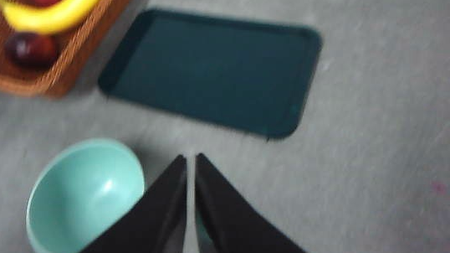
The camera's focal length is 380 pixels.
(1) L/R offset to the teal bowl at <92, 183> from the tips?
Solution: 106 mm to the left.
(2) Tell me how much farther the gripper must advance to line up with the dark green tray at <233, 73>.
Solution: 333 mm.
(3) quick check: the dark green tray at <233, 73> left or right of the tool tip
Solution: Right.
(4) The teal bowl at <92, 183> — how far ahead of the fingertips along the approach axis?
Solution: 240 mm.
(5) Point the gripper at the teal bowl at <92, 183>: going by the camera picture, up or down?
Solution: Down.
